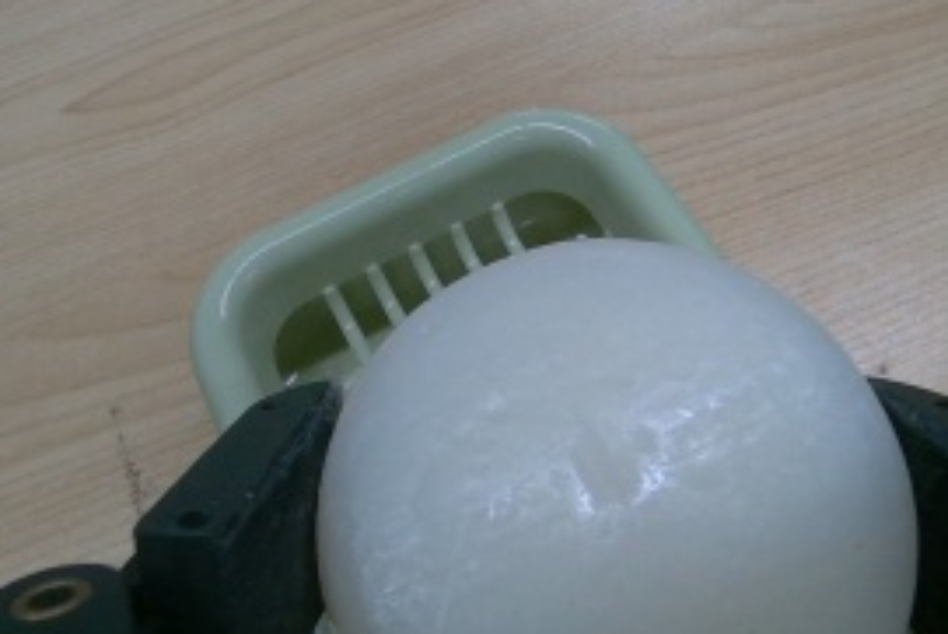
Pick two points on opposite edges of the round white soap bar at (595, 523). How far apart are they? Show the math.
Real span ≈ 6.2 cm
Edges: (320, 523), (914, 523)
Span in pixels = 914 - 320 = 594 px
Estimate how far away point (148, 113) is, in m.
0.180
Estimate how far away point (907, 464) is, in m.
0.085
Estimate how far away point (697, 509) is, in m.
0.070
